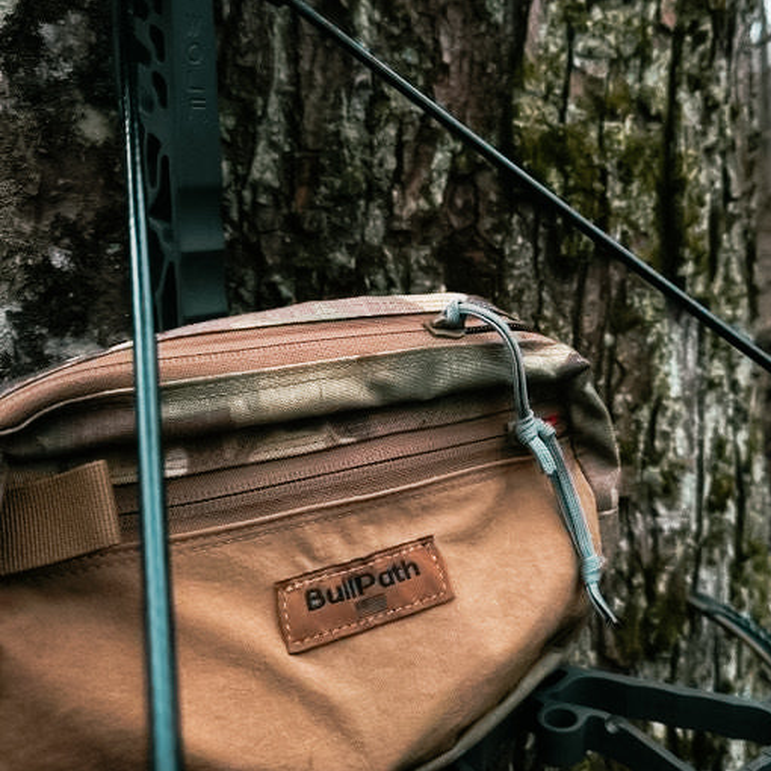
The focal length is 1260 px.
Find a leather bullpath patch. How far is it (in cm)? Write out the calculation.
Pixel: (362, 594)
Opposite edges: (278, 622), (443, 566)
Apparent size = sqrt((443 - 278)^2 + (622 - 566)^2) = 174 px
Physical size: about 6.0 cm
Depth = focal length * physical size / apparent size = 1260 * 6.0 / 174 = 43.4 cm
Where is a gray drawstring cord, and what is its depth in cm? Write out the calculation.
Pixel: (541, 452)
Opposite edges: (472, 301), (614, 625)
Apparent size = sqrt((614 - 472)^2 + (625 - 301)^2) = 354 px
Physical size: about 13.7 cm
Depth = focal length * physical size / apparent size = 1260 * 13.7 / 354 = 48.8 cm
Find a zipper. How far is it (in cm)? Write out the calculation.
Pixel: (324, 476)
Opposite edges: (121, 519), (511, 440)
Apparent size = sqrt((511 - 121)^2 + (519 - 440)^2) = 398 px
Physical size: about 14.1 cm
Depth = focal length * physical size / apparent size = 1260 * 14.1 / 398 = 44.6 cm
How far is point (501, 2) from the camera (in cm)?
64.3
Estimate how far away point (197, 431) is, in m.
0.415
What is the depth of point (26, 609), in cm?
39.1
